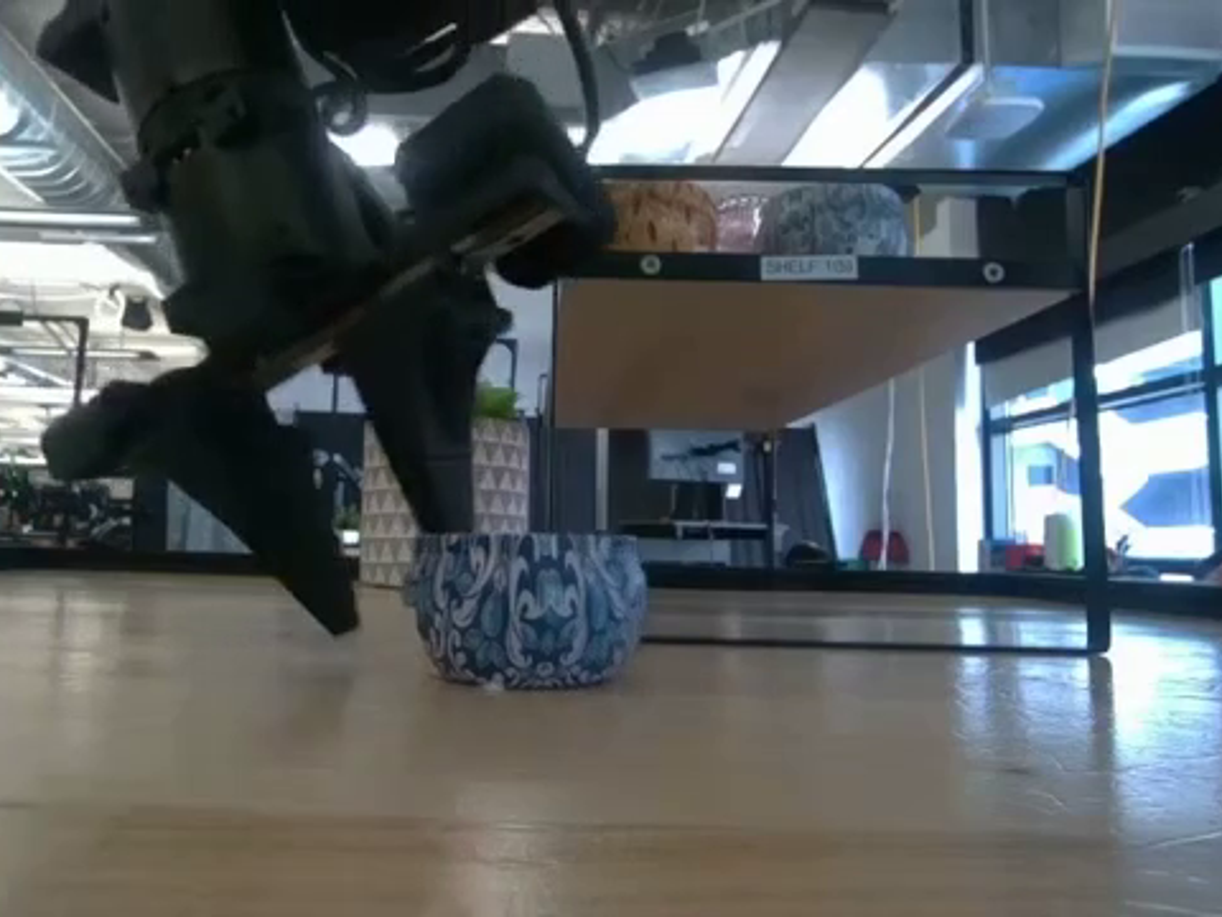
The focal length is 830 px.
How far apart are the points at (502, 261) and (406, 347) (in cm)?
5.5
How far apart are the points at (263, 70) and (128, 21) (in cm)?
4.1
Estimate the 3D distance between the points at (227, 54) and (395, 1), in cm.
5.0
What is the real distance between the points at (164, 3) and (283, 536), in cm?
15.7
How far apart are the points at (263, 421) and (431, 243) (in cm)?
10.0
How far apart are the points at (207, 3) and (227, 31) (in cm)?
1.0
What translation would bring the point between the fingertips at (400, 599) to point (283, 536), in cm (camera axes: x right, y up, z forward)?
-3.4, 1.8, 0.2
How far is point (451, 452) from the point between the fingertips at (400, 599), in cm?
4.6
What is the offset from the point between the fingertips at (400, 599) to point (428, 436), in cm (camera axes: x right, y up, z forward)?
1.0, 4.6, -2.0
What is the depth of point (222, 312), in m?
0.236
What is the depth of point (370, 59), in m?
0.254
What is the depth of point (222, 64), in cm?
23.6
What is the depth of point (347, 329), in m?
0.208
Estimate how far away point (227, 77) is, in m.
0.235
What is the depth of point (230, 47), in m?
0.238
